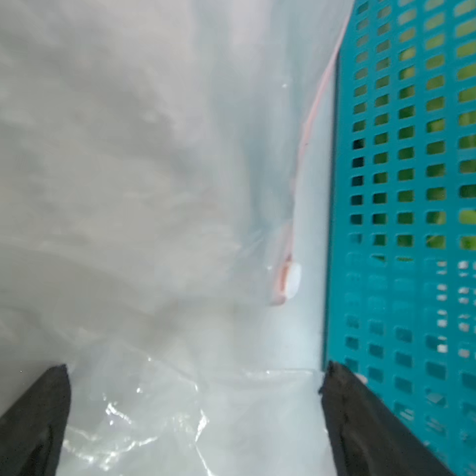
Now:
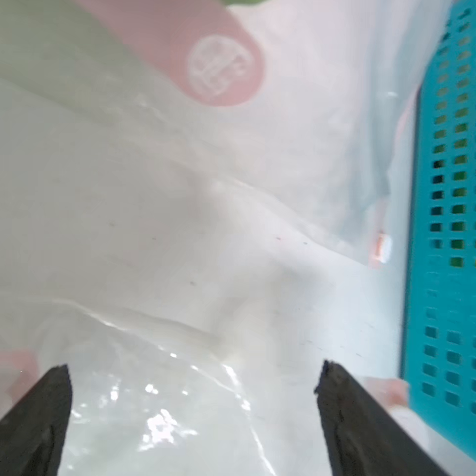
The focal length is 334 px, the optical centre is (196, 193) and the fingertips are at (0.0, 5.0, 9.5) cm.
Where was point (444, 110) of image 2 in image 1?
[364, 79]
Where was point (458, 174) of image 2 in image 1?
[380, 156]
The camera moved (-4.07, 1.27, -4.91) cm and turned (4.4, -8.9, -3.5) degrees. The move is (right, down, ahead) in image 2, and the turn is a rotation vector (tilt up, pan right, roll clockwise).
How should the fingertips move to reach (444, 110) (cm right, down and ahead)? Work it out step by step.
Same point in image 1: (364, 79)
Lens distortion: small
Corrected for the turn = (364, 79) rotated by (-4.4, 8.9, 3.5) degrees = (437, 110)
Shift in x = 437 - 444 = -7 px, too small to triangulate
Depth by eye ≈ 23.7 cm
Right of the camera ≈ 17.7 cm
Down from the camera ≈ -5.6 cm
Offset = (right, down, depth) - fingertips = (17.7, -5.6, 23.7) - (0.0, 5.0, 9.5) = (17.7, -10.6, 14.2) cm
Between the fingers? no
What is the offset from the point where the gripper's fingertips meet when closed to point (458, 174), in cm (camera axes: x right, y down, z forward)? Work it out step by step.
Same point in image 1: (380, 156)
Lens distortion: small
Corrected for the turn = (380, 156) rotated by (-4.4, 8.9, 3.5) degrees = (455, 193)
Shift in y = 193 - 174 = 19 px
Pixels from centre = 193 - 193 = 0 px
Depth = (focal length * move down - pixels from centre * move ahead) / shift = (334 * 1.27 - 0 * (-4.91)) / 19 = (424.18 - 0) / 19 = 424.18 / 19 = 22.3 cm
Right of the camera = (x - centre x) * depth / focal length = (458 - 196) * 22.3 / 334 = 17.5 cm
Down from the camera = (y - centre y) * depth / focal length = (174 - 193) * 22.3 / 334 = -1.3 cm
Offset = (right, down, depth) - fingertips = (17.5, -1.3, 22.3) - (0.0, 5.0, 9.5) = (17.5, -6.3, 12.8) cm
Between the fingers? no
